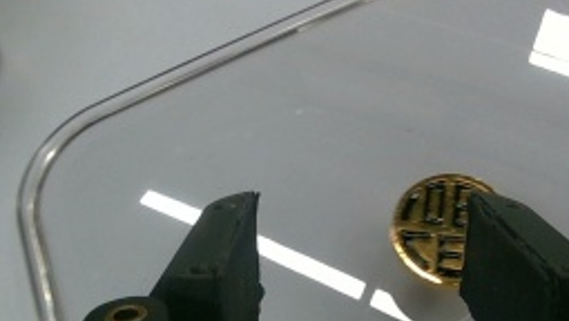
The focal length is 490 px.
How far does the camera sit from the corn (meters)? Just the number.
not in this picture
I'd like to know the distance between pixel column 130, row 152 and pixel column 411, row 45. Measure in meters. Just the number.
0.125
Which is the more distant of pixel column 550, row 43 and the small gold emblem?
pixel column 550, row 43
Looking at this photo, what's the depth of pixel column 21, row 85 (meters)? Just the number.
0.231
